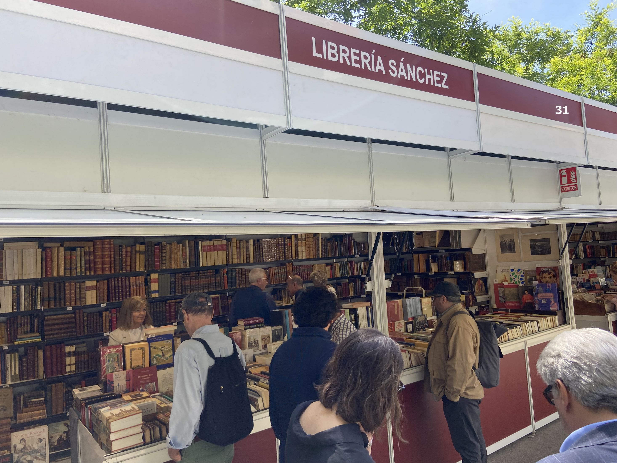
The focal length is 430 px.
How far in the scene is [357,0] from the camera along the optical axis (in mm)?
11953

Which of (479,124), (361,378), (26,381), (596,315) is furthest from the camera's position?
(596,315)

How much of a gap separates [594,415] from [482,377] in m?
2.26

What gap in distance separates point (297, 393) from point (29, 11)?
9.05 ft

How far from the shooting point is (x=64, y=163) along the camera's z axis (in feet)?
9.44

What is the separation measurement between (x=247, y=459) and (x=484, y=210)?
4.27 meters

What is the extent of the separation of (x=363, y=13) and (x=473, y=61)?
3309 millimetres

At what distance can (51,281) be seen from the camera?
470cm

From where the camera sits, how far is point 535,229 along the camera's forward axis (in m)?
5.60

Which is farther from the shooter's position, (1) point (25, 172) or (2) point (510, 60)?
(2) point (510, 60)

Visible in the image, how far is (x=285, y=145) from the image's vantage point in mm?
4008

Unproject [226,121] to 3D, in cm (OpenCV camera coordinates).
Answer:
(-68, -92, 361)

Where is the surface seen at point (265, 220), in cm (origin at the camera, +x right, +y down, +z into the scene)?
(-24, -6, 240)

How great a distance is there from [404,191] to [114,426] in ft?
11.8

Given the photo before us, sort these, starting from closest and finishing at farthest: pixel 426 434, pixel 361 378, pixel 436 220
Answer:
pixel 361 378 → pixel 436 220 → pixel 426 434

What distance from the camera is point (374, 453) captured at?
3387mm

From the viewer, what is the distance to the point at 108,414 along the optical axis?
8.21ft

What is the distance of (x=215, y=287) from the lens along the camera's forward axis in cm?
571

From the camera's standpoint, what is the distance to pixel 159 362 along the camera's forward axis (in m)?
3.34

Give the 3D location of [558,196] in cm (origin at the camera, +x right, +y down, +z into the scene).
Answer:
(397, -56, 683)

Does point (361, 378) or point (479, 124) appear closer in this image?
point (361, 378)

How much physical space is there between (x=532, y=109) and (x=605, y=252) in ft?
14.4

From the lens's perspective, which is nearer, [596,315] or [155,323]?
[155,323]
